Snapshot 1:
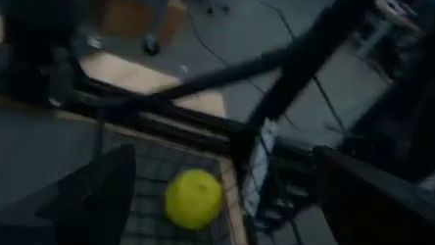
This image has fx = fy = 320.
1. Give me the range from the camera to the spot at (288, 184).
63 cm or so.
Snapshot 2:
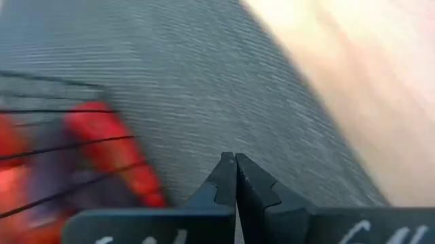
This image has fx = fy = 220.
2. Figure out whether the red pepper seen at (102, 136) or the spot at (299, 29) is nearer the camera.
Should be the spot at (299, 29).
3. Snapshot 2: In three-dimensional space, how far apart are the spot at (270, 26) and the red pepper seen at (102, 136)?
It's about 17 cm.
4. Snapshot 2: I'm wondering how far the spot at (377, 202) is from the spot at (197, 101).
It's about 15 cm.
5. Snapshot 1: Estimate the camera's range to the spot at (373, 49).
Somewhere near 453 cm.
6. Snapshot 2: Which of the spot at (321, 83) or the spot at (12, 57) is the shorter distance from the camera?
The spot at (321, 83), I think.
